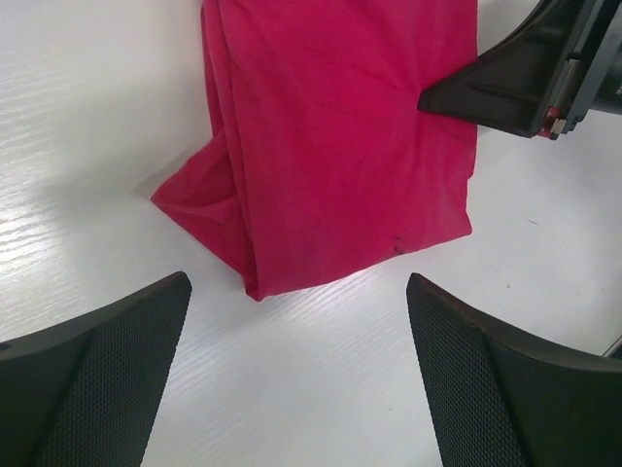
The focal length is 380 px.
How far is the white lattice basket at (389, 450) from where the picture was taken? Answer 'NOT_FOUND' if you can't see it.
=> NOT_FOUND
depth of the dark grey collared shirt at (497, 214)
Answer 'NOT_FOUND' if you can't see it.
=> NOT_FOUND
